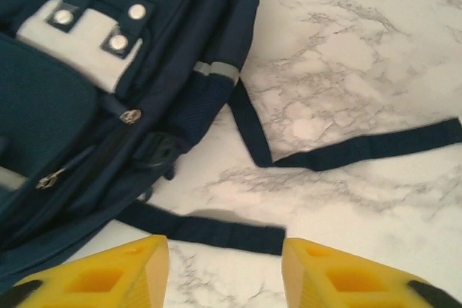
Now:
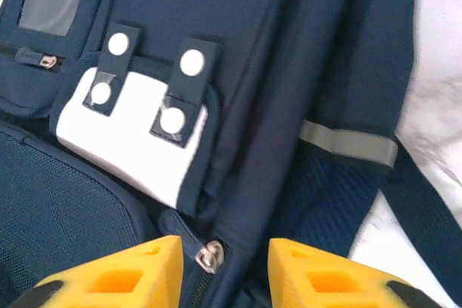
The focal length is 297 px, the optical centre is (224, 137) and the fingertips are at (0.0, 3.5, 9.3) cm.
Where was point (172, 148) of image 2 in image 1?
[115, 58]
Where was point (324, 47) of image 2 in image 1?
[212, 22]
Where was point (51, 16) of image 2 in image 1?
out of view
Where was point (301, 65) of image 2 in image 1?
[200, 28]
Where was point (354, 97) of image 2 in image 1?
[224, 48]
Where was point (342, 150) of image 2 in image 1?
[214, 73]
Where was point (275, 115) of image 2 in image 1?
[182, 52]
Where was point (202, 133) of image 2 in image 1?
[137, 53]
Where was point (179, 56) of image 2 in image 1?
[128, 6]
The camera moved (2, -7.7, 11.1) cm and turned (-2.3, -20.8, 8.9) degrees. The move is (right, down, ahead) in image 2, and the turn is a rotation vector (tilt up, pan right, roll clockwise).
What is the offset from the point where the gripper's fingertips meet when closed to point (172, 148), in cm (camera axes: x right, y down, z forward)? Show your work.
In image 1: (115, 58)
Lens distortion: small
With the camera's turn undone = (115, 58) rotated by (2.3, 20.8, -8.9) degrees = (215, 60)
Parallax in y = 60 - 148 = -88 px
Pixels from centre = 60 - 137 = -77 px
Depth = (focal length * move down - pixels from centre * move ahead) / parallax = (297 * (-7.7) - (-77) * 11.1) / (-88) = (-2286.9 - (-854.7)) / (-88) = -1432.2 / (-88) = 16.3 cm
Right of the camera = (x - centre x) * depth / focal length = (172 - 224) * 16.3 / 297 = -2.9 cm
Down from the camera = (y - centre y) * depth / focal length = (148 - 137) * 16.3 / 297 = 0.6 cm
Offset = (right, down, depth) - fingertips = (-2.9, 0.6, 16.3) - (0.0, 3.5, 9.3) = (-2.9, -2.9, 7.0) cm
Between the fingers? no
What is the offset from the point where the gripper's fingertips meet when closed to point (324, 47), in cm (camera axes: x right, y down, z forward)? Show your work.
In image 1: (212, 22)
Lens distortion: too large to triangulate
Depth by eye ≈ 13.9 cm
Right of the camera = (x - centre x) * depth / focal length = (324 - 224) * 13.9 / 297 = 4.7 cm
Down from the camera = (y - centre y) * depth / focal length = (47 - 137) * 13.9 / 297 = -4.2 cm
Offset = (right, down, depth) - fingertips = (4.7, -4.2, 13.9) - (0.0, 3.5, 9.3) = (4.7, -7.7, 4.6) cm
Between the fingers? no
